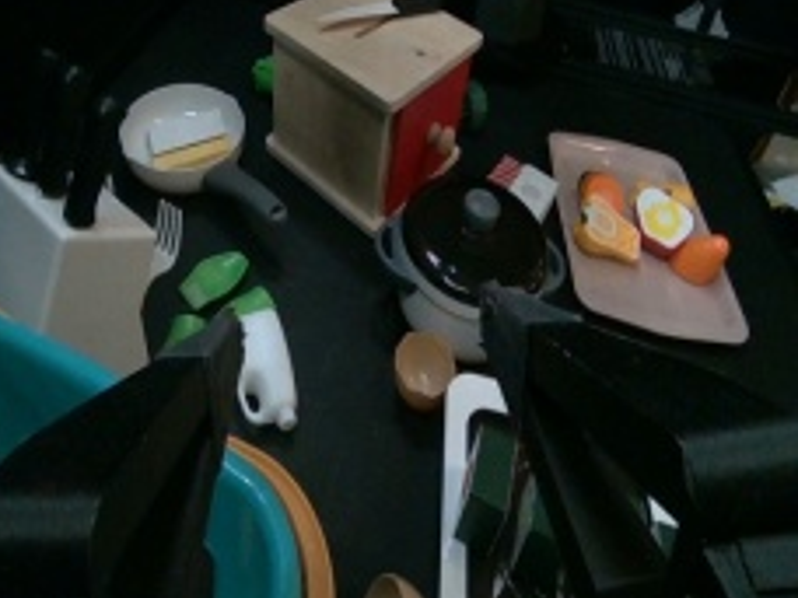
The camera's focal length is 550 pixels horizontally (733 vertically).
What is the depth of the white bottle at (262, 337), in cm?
37.5
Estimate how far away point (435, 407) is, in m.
0.371
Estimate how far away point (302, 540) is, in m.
0.202
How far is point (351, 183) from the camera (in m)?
0.482
